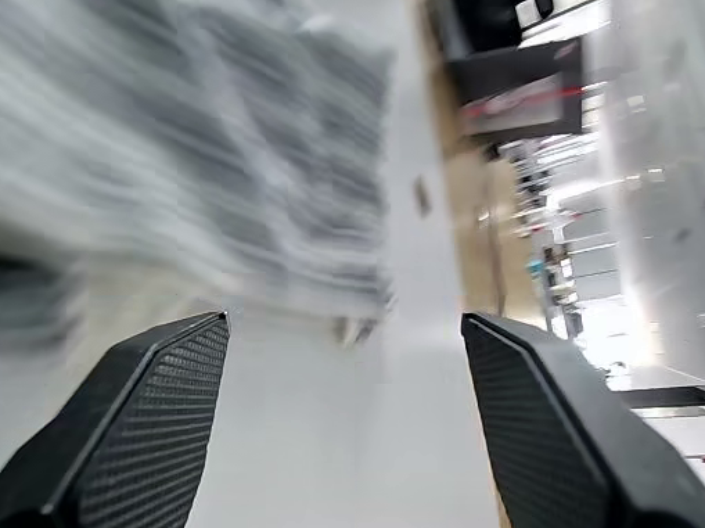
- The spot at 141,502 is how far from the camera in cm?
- I'd say 6.2 cm.
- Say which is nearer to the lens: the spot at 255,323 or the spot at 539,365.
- The spot at 539,365.
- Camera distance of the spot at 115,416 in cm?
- The camera is 5.7 cm from the spot at 115,416.
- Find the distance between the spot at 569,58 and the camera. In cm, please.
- Maybe 77.1 cm.
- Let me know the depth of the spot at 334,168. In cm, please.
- It's 28.5 cm away.
